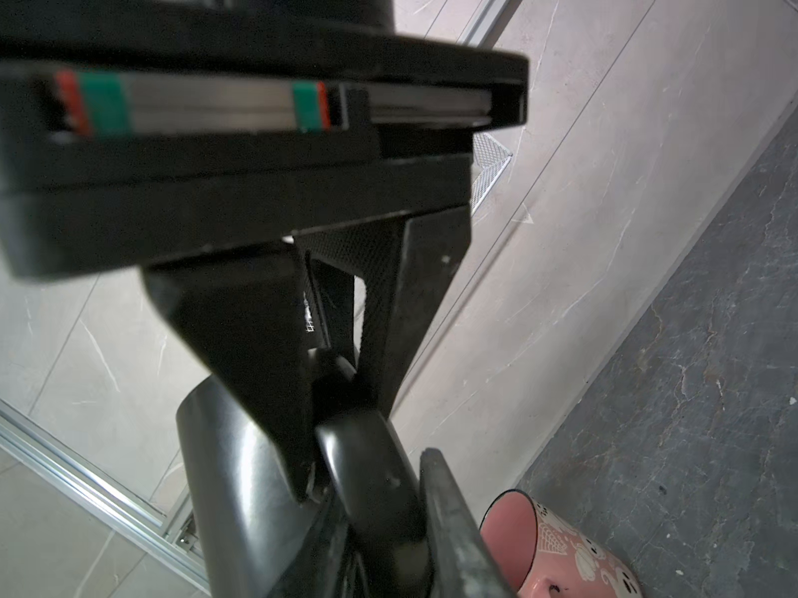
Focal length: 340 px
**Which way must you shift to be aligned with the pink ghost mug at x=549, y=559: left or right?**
right

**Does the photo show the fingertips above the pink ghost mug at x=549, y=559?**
yes

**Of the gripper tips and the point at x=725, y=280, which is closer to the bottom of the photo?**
the gripper tips

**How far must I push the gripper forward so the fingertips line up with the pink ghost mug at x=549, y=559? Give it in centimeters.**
8.5

